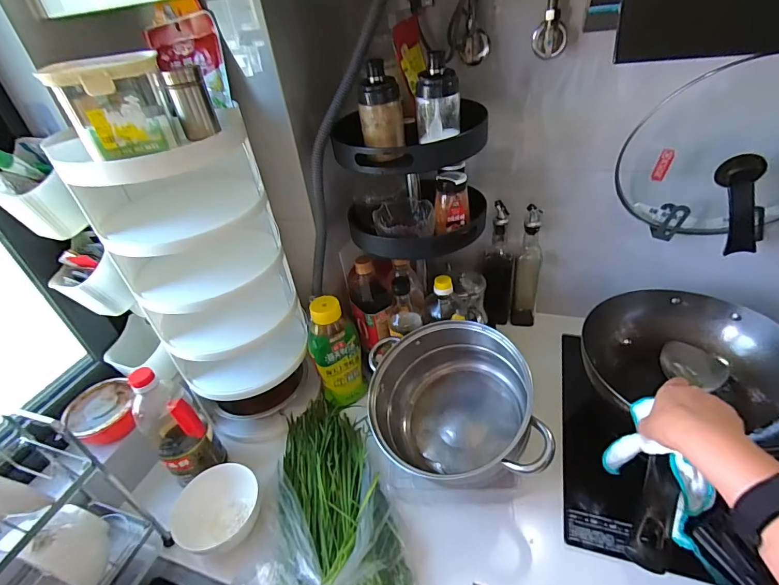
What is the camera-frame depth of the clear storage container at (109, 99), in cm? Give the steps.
Edges: (35, 77), (156, 53)
Real size parallel to the image plane ~ 14.1 cm
Size in the image = sqrt((156 - 35)**2 + (77 - 53)**2) = 123 px
Focal length ~ 400 px
Distance = focal length * real size / size in the image = 400 * 14.1 / 123 = 45.9 cm
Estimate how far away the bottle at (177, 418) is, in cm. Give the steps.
Edges: (135, 370), (206, 470)
Real size parallel to the image plane ~ 19.7 cm
Size in the image = sqrt((206 - 135)**2 + (470 - 370)**2) = 123 px
Distance = focal length * real size / size in the image = 400 * 19.7 / 123 = 64.1 cm
